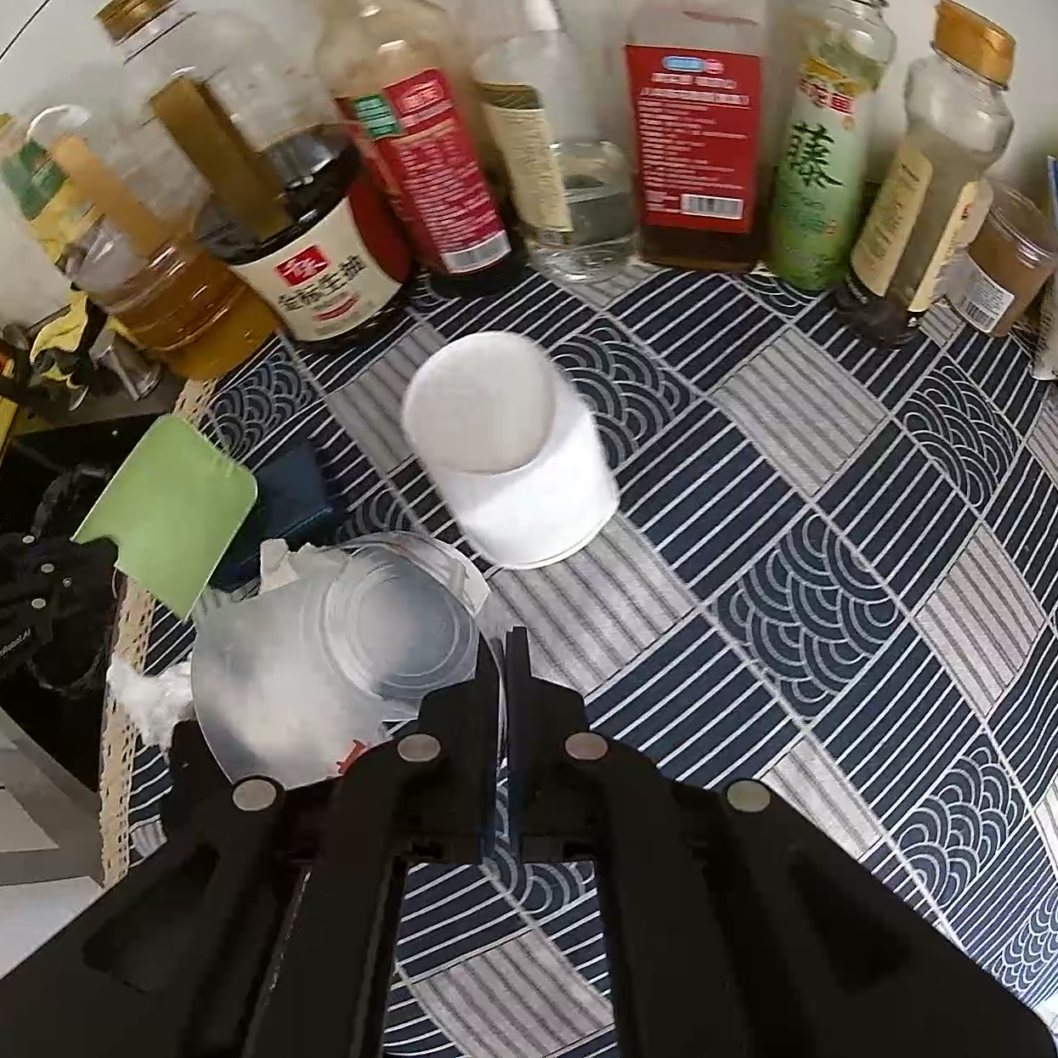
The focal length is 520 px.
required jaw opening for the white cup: 0.06 m
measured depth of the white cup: 0.16 m
